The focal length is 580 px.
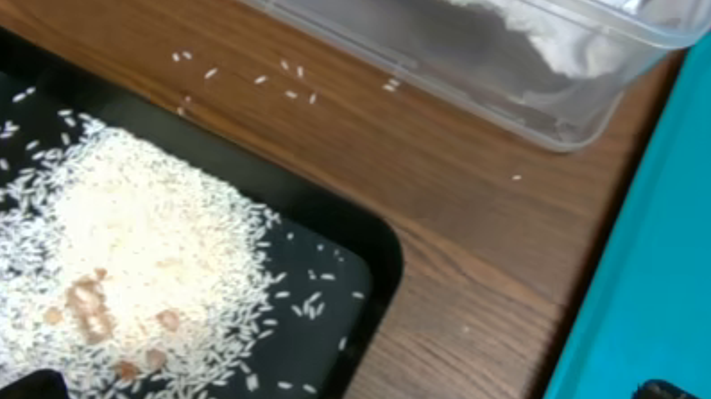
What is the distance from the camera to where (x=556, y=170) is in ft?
1.062

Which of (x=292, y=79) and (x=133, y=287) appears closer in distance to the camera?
(x=133, y=287)

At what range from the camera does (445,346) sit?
28.8cm

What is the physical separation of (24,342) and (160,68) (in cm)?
16.1

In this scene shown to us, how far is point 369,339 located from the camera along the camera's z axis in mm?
277

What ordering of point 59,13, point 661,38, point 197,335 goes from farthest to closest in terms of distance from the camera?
point 59,13 → point 197,335 → point 661,38

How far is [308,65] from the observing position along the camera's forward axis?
0.338 metres

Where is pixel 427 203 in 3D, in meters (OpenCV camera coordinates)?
(0.038, 0.002, 0.313)

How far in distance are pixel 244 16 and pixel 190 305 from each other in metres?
0.174

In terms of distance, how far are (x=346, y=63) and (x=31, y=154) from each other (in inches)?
7.05

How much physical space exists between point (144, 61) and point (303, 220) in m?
0.137

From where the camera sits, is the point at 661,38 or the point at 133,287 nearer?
the point at 661,38

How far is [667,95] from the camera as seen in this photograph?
34.5cm

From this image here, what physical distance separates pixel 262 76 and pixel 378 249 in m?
0.128

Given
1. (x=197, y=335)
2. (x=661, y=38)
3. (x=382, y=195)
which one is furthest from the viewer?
(x=382, y=195)

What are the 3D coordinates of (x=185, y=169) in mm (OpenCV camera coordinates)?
(-90, -16, 306)

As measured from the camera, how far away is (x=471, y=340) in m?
0.289

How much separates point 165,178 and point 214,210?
3.2cm

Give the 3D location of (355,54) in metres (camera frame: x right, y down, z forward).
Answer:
(0.000, -0.085, 0.341)

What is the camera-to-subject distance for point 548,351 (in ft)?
0.949

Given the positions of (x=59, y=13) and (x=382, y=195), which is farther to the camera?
(x=59, y=13)

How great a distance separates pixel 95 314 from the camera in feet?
0.915

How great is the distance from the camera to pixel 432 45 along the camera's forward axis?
34.3 cm
